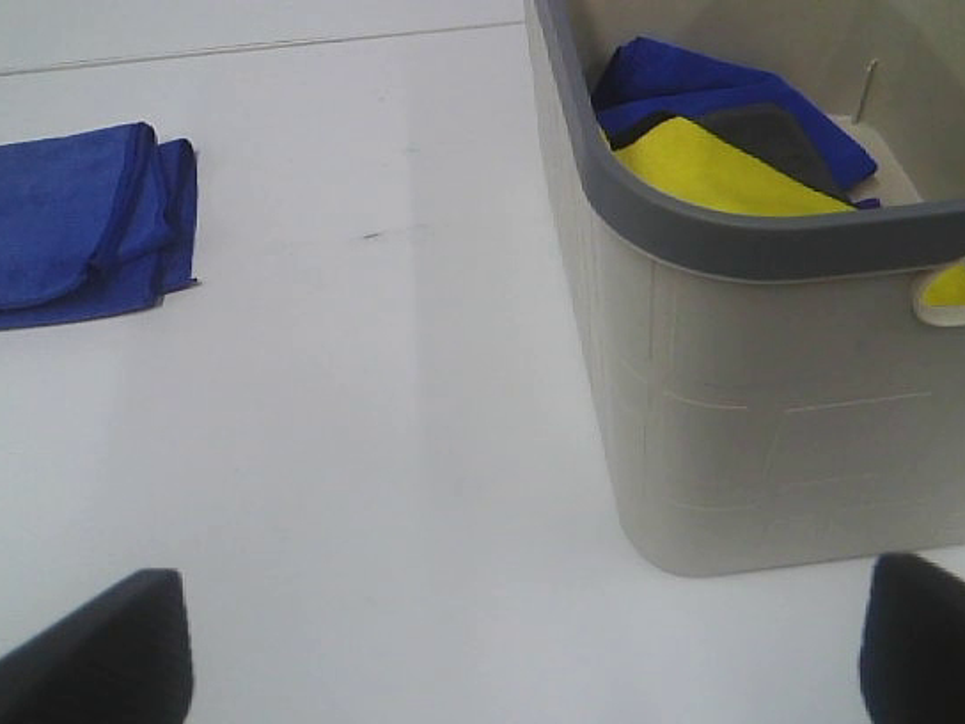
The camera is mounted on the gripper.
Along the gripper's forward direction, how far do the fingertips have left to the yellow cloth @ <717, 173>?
Approx. 368 mm
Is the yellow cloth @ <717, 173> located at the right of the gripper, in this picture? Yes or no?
Yes
